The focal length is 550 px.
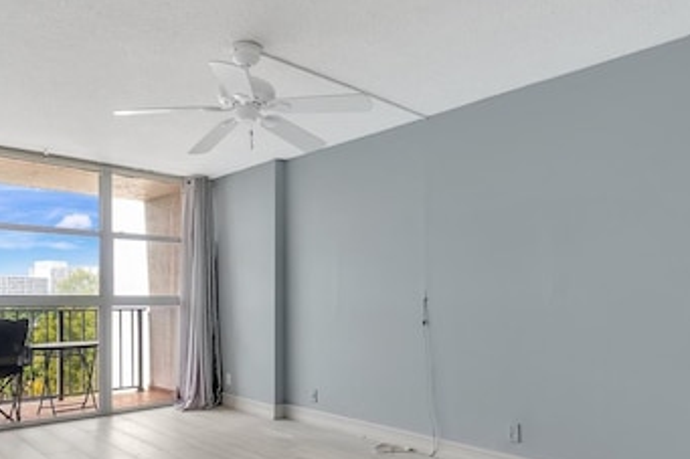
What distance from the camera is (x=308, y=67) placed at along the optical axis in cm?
346

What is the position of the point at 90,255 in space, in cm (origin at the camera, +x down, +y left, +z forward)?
(29, 260, 548)

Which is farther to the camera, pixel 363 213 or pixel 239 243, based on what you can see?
pixel 239 243

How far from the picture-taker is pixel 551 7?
2.91m

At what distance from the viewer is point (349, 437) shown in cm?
457

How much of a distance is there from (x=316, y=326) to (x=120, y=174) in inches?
105

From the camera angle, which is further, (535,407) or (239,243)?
(239,243)

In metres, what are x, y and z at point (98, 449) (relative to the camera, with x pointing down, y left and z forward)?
(1.73, 1.93, 4.01)

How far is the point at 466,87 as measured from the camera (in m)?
3.91

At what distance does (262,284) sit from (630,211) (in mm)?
3466

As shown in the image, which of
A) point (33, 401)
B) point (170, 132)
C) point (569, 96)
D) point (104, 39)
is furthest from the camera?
point (33, 401)

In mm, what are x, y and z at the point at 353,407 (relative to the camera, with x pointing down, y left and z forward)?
(1599, -65, 4745)

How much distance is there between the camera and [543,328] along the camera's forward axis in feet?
11.8

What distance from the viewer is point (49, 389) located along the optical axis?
18.4 ft

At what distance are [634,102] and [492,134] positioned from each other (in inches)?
35.9

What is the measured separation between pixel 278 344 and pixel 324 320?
0.62 meters

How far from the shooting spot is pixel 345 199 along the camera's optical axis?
5095 mm

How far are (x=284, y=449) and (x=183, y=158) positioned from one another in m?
2.98

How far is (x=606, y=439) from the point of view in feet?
10.6

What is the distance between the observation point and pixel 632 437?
10.3ft

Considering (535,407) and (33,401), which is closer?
(535,407)

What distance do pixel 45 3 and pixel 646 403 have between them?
12.3 ft

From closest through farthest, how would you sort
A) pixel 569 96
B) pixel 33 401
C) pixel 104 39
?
pixel 104 39 < pixel 569 96 < pixel 33 401
